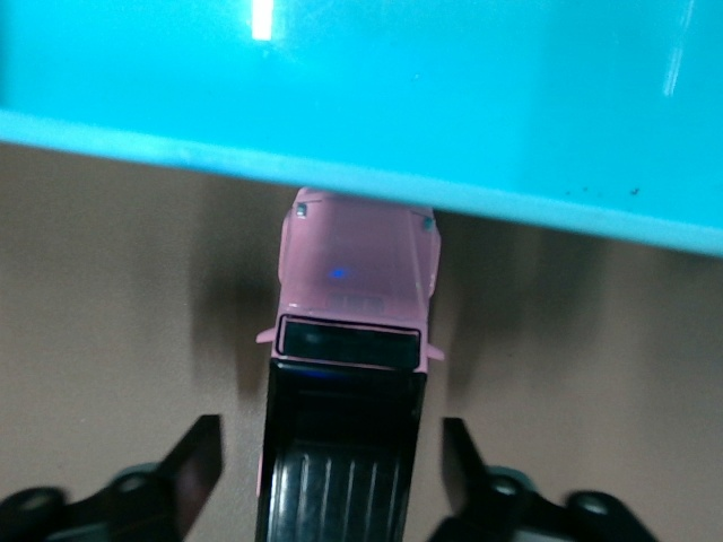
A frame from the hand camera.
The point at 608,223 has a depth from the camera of 164 millimetres.
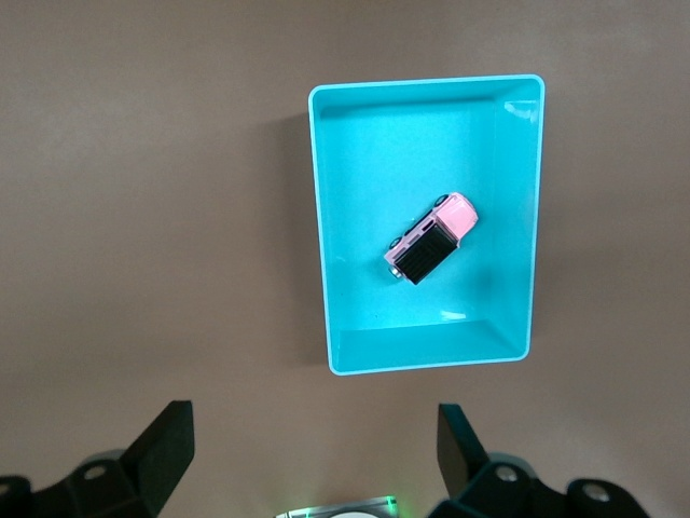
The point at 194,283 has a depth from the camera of 555 millimetres.
